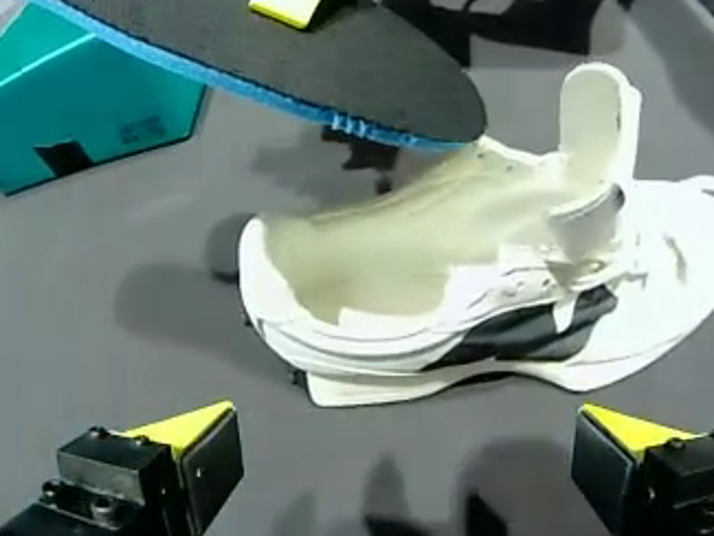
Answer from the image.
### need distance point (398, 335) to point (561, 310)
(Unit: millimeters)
About 77 mm.

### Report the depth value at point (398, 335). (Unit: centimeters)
That's 19.4 cm.

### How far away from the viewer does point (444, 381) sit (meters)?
Roughly 0.258 m from the viewpoint.

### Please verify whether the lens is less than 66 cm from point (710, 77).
yes

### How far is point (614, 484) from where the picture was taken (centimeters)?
Point (614, 484) sits about 8.3 cm away.

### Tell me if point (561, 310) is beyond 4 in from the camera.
yes

